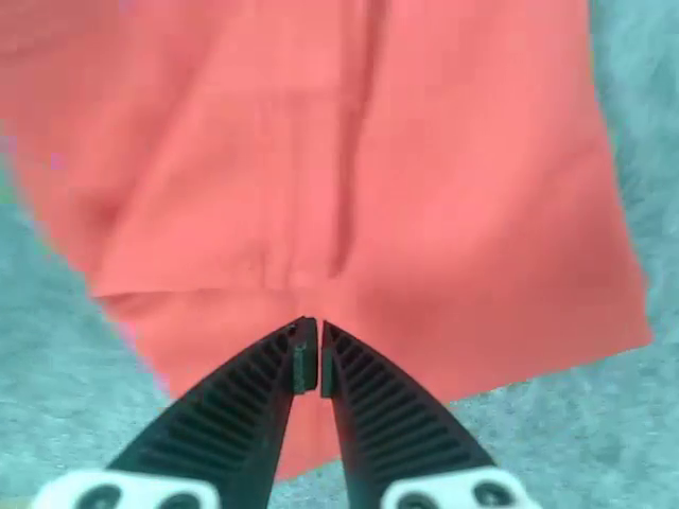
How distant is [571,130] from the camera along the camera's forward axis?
0.475ft

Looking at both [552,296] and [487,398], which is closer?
[552,296]

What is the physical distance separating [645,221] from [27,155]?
0.657ft

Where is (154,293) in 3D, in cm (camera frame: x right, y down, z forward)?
(-7.0, 1.4, 17.1)

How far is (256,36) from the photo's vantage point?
0.446 feet

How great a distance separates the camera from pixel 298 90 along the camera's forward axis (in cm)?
14.2

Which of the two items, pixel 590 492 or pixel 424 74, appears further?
pixel 590 492

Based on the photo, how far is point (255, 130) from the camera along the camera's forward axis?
0.148 m

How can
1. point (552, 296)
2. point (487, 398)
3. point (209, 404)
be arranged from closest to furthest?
point (209, 404) → point (552, 296) → point (487, 398)

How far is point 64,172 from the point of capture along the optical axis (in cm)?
15.4

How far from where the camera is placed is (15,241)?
16.5cm

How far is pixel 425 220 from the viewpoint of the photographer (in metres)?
0.150

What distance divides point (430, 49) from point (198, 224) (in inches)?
3.56

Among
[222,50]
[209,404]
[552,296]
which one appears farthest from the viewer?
[552,296]

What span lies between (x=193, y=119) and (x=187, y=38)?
22 millimetres

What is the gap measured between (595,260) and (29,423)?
0.231 m

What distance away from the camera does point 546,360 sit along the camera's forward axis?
6.94 inches

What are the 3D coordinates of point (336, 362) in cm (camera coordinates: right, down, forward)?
(-0.3, 2.5, 11.3)

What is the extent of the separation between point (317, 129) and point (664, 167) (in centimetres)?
10.8

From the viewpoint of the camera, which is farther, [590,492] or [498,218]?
[590,492]

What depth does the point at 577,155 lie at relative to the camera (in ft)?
0.484

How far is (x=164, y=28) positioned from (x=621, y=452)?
0.754 feet

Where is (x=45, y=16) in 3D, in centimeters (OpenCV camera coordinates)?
(-8.7, -6.8, 13.5)
